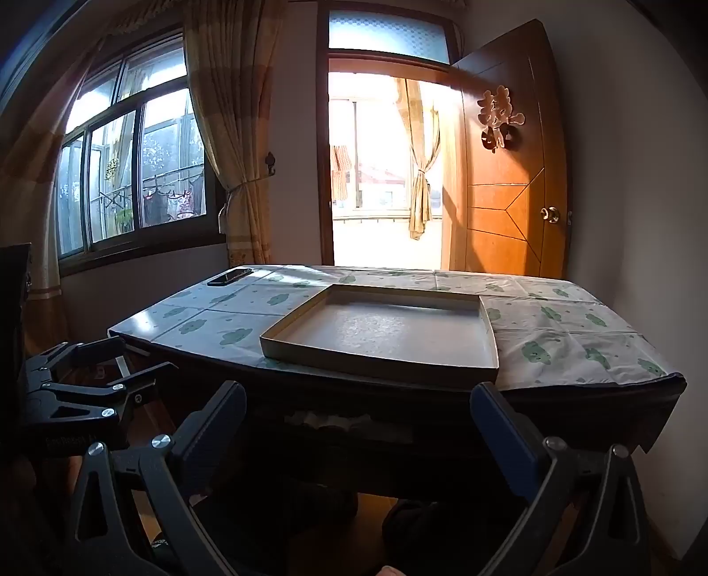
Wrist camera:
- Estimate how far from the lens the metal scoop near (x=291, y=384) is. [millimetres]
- I don't see a metal scoop.
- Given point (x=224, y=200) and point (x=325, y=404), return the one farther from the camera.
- Point (x=224, y=200)
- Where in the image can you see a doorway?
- (x=380, y=177)
